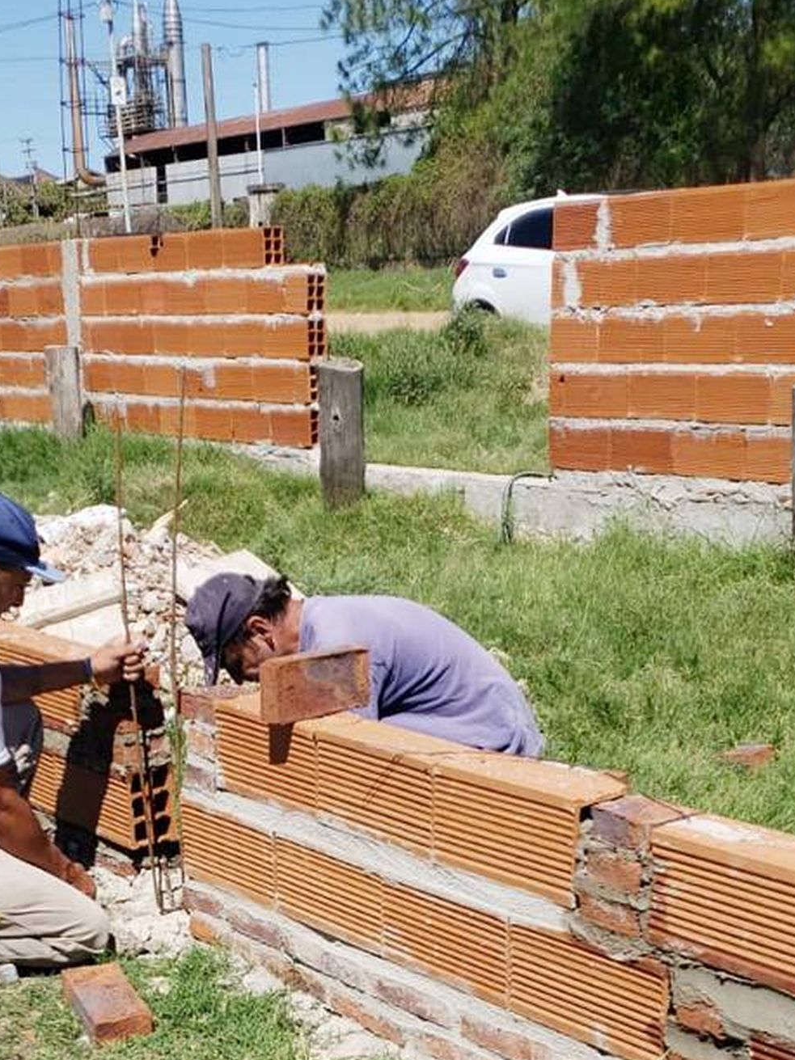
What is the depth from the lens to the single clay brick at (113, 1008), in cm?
399.4
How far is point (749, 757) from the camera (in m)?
4.891
